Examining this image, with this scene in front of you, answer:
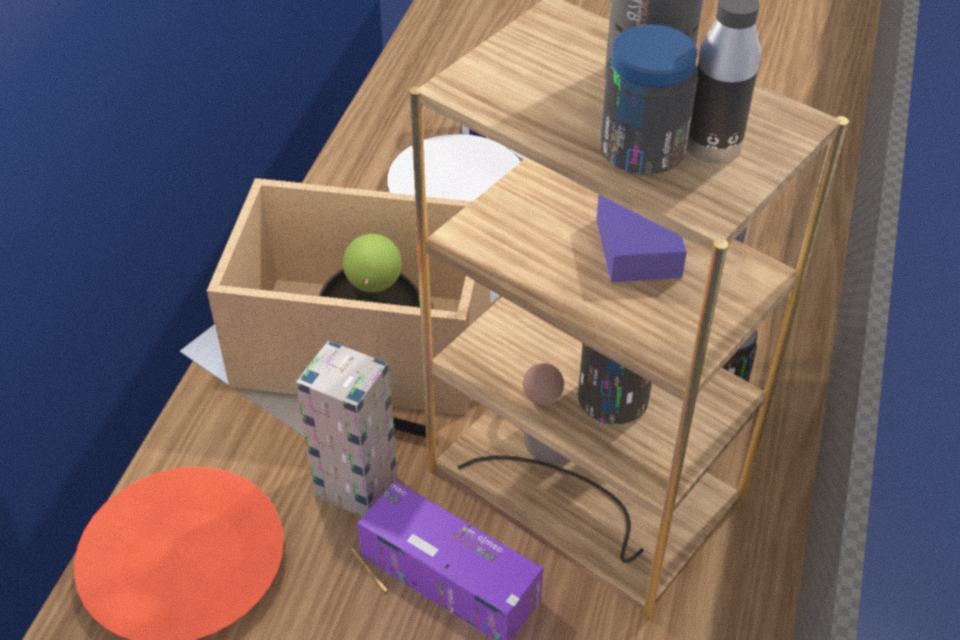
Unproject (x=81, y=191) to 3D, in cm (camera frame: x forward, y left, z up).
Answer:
(180.9, 58.7, 18.9)

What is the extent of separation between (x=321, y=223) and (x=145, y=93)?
539mm

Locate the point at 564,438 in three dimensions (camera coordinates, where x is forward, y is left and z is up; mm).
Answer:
(1239, -85, -120)

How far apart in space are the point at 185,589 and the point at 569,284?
0.551m

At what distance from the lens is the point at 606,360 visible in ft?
3.870

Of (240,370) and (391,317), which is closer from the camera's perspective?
(391,317)

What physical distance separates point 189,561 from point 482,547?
0.330 m

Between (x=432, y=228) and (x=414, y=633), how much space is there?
0.509m

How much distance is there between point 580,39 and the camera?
110.1cm

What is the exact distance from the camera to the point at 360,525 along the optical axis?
1314 mm

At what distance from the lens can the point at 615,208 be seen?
3.805 ft

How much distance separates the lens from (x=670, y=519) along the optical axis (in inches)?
46.31

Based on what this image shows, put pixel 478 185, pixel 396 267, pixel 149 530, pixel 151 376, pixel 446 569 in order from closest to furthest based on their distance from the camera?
pixel 446 569 → pixel 149 530 → pixel 396 267 → pixel 478 185 → pixel 151 376

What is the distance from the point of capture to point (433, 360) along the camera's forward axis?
1.310m

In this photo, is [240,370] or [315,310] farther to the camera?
[240,370]

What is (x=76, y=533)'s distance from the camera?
2.018 metres

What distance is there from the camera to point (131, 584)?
4.378ft
